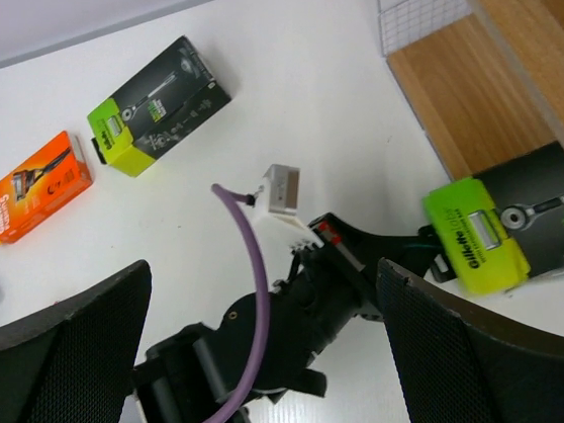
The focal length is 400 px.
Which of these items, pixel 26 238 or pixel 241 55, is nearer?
pixel 241 55

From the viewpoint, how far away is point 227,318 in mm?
230

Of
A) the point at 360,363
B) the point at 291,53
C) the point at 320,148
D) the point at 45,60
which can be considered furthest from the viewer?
the point at 45,60

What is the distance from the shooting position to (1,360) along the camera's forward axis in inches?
2.51

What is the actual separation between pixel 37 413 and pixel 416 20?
1.730 ft

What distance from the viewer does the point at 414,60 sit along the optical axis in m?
0.46

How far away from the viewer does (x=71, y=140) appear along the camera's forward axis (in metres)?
0.60

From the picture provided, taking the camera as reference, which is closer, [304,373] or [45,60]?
[304,373]

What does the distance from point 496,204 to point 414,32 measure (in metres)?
0.25

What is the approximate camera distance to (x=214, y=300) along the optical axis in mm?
473

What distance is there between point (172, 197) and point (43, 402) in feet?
1.54

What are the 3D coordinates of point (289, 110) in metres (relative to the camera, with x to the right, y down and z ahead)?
(0.010, -0.129, 0.509)

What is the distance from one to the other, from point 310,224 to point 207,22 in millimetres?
425

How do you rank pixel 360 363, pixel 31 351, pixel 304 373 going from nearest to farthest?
pixel 31 351 < pixel 304 373 < pixel 360 363

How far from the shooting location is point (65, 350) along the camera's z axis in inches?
3.32

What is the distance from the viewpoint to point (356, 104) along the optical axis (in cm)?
48.2

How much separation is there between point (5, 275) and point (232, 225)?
0.39 m

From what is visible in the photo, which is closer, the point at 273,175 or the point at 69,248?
the point at 273,175

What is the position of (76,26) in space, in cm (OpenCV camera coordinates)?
(-36.5, -32.8, 68.2)

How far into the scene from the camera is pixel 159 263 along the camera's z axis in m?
0.51

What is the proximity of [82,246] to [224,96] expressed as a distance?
0.30m

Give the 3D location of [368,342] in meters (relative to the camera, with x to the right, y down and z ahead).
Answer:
(0.089, 0.135, 0.408)

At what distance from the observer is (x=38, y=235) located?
59.3 centimetres
